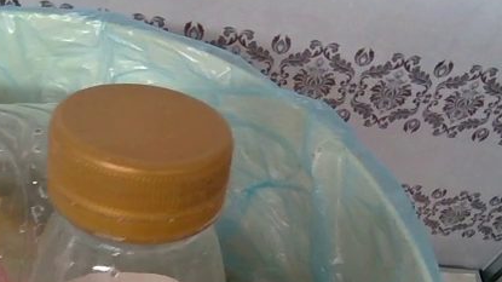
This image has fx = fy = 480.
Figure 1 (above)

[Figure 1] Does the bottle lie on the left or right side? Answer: left
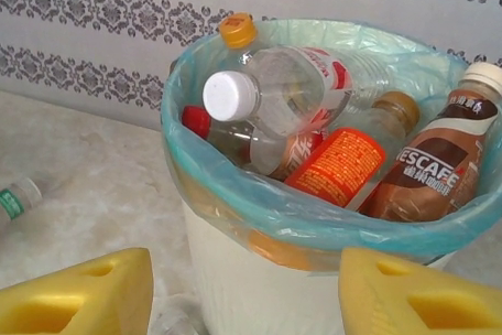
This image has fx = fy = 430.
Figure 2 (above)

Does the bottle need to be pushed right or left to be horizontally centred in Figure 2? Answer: left
